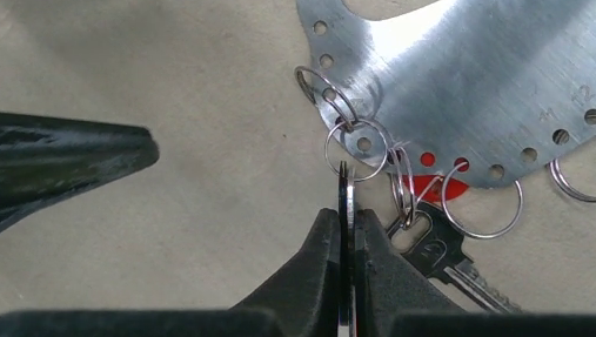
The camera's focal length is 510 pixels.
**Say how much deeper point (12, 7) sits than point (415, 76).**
~3.7 centimetres.

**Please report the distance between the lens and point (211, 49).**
~16.0 centimetres.

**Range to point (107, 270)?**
~18.8 centimetres.

